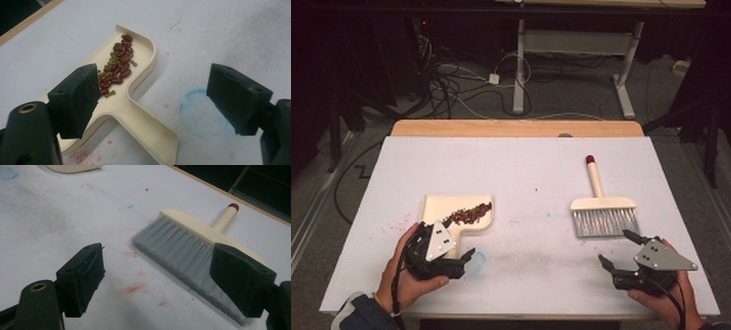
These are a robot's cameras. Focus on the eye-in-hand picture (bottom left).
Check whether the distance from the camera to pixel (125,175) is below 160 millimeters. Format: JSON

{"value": false}

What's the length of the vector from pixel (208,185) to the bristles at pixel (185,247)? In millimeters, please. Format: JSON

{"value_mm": 373}

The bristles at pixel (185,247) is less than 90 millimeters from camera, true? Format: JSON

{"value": false}

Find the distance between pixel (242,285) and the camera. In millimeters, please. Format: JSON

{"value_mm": 73}

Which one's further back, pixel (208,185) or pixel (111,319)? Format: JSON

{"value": "pixel (208,185)"}

